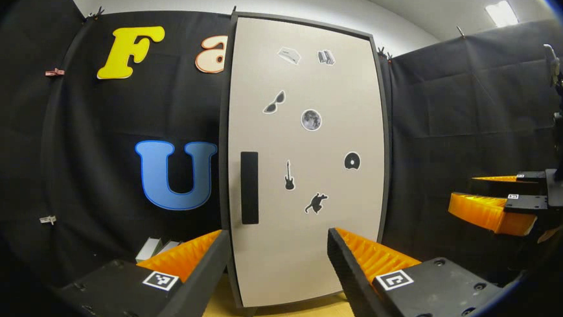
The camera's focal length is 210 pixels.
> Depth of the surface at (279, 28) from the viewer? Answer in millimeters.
Approximately 405 millimeters
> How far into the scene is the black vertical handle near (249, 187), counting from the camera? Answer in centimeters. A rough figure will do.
Approximately 39 centimeters
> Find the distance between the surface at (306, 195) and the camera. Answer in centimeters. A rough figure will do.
Approximately 42 centimeters
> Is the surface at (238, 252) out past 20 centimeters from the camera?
Yes
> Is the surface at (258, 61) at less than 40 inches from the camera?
Yes
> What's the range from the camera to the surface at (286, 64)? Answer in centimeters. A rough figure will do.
Approximately 41 centimeters
